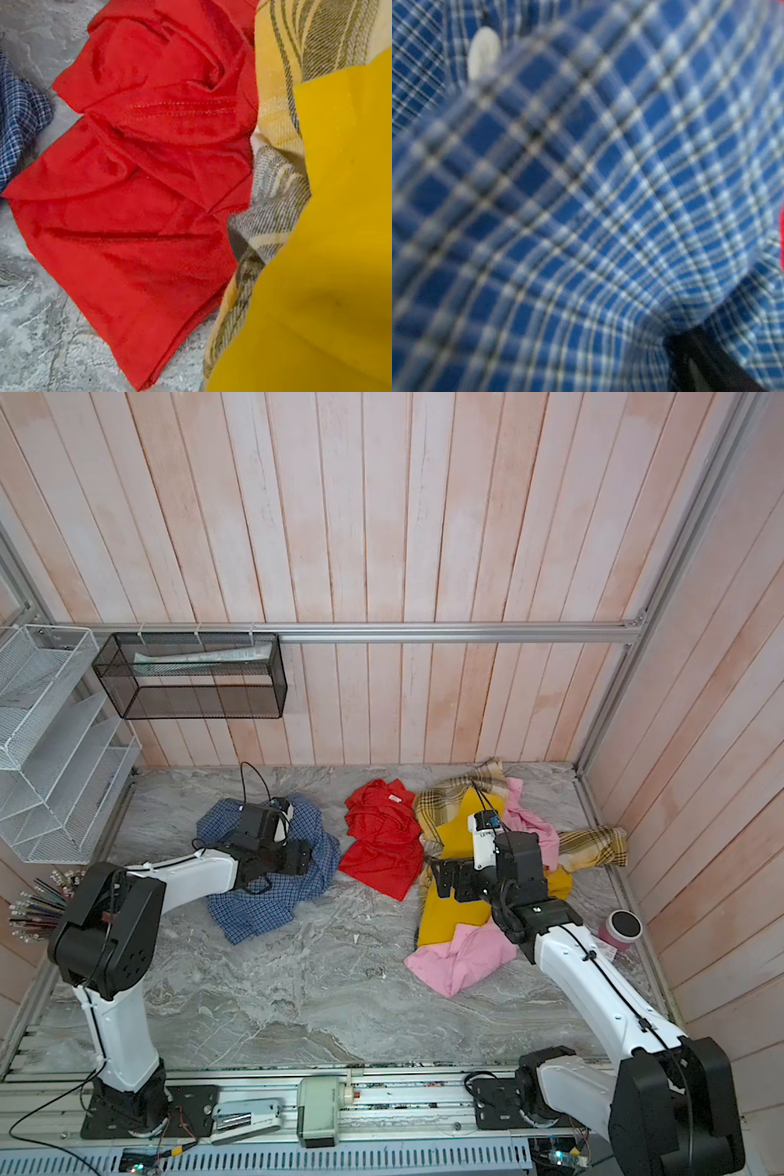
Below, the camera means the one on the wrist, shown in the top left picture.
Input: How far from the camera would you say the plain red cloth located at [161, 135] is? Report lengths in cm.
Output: Seen from the camera, the plain red cloth located at [161, 135] lies at a depth of 29.6 cm.
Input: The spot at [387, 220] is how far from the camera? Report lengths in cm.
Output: The distance between the lens and the spot at [387, 220] is 14.4 cm.
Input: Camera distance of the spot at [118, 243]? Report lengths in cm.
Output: The estimated depth of the spot at [118, 243] from the camera is 30.6 cm.
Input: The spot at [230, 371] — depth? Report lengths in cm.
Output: Seen from the camera, the spot at [230, 371] lies at a depth of 17.0 cm.
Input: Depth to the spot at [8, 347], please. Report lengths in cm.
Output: The spot at [8, 347] is at a depth of 31.1 cm.
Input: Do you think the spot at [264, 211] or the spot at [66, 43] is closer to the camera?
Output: Comparing how far the spot at [264, 211] and the spot at [66, 43] are from the camera, the nearer is the spot at [264, 211].
